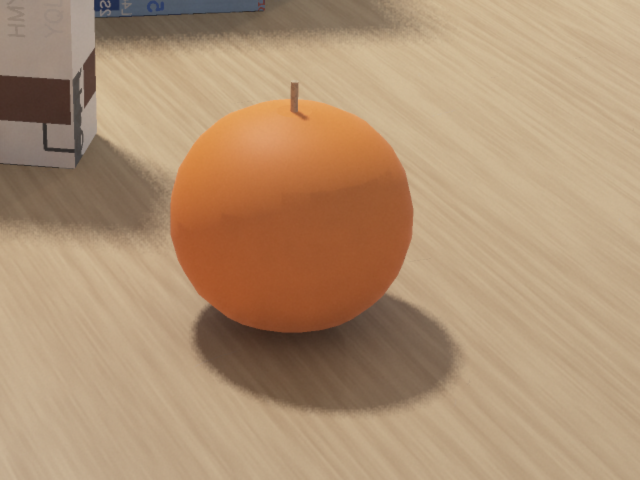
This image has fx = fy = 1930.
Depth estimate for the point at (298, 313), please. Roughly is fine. The point at (298, 313) sits about 0.61 metres away.
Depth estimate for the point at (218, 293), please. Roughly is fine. The point at (218, 293) sits about 0.62 metres away.
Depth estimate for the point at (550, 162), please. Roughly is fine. The point at (550, 162) sits about 0.78 metres away.
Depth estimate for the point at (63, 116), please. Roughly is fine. The point at (63, 116) sits about 0.75 metres away.
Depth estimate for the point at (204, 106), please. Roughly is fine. The point at (204, 106) sits about 0.83 metres away.
